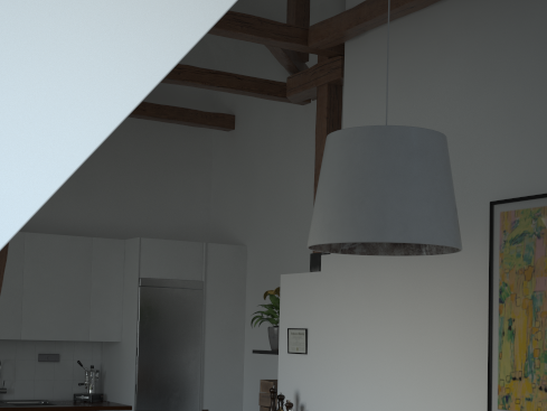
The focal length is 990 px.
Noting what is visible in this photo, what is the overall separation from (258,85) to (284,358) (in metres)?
2.30

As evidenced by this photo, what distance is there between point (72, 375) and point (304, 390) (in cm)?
288

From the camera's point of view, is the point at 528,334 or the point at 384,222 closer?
the point at 384,222

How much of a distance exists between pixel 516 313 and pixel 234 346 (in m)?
4.15

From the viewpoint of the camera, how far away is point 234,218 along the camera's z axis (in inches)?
368

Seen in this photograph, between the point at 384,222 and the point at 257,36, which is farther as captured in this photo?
the point at 257,36

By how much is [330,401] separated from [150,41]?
5.55 metres

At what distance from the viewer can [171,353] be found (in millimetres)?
8570

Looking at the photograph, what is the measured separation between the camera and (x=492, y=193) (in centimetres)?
546

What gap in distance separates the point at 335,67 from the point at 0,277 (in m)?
5.44

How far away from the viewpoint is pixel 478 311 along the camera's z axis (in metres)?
5.46

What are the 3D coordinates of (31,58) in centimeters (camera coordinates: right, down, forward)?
(-29, -17, 120)

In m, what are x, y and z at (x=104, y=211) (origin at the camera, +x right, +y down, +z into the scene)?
(-1.57, 0.05, 9.22)

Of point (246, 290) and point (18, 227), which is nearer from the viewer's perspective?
point (18, 227)

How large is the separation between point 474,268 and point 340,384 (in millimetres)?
1469

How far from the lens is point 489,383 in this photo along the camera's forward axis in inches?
208

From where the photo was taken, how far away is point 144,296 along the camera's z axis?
27.9 ft

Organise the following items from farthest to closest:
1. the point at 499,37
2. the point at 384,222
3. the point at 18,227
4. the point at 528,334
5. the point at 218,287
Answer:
1. the point at 218,287
2. the point at 499,37
3. the point at 528,334
4. the point at 384,222
5. the point at 18,227

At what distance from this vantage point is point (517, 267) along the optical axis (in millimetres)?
5199

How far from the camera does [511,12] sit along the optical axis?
18.0ft

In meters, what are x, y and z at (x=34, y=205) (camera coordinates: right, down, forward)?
(-0.29, 0.00, 1.19)

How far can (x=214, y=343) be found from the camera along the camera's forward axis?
8.82 meters

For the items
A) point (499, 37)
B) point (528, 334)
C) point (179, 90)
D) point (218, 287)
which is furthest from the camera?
point (179, 90)
